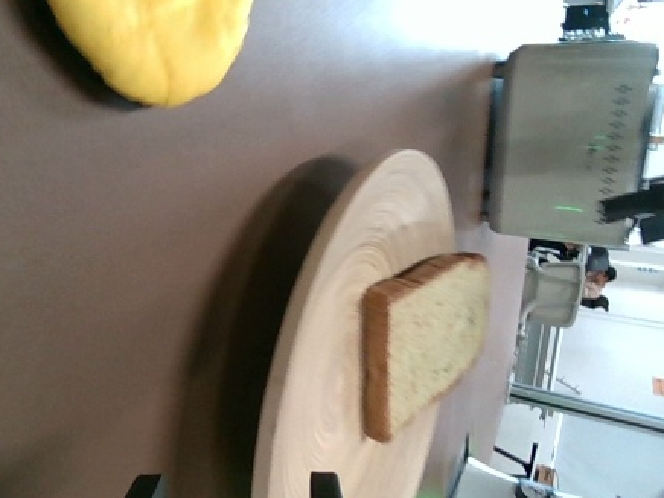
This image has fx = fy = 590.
The straight-line distance between pixel <37, 89> and the plate at pixel <309, 413> is 21.9 cm.
In camera coordinates, pixel <37, 89> has a depth of 15.7 cm.
The photo places the plate at pixel <309, 413> at a depth of 31.6 cm.
Going straight from pixel <571, 96> to pixel <375, 384> covers 48.6 cm.
The vector from pixel <191, 79> to pixel <320, 153> has a length of 14.6 cm.
The z-distance from the camera to pixel <375, 384> is 39.2 cm.
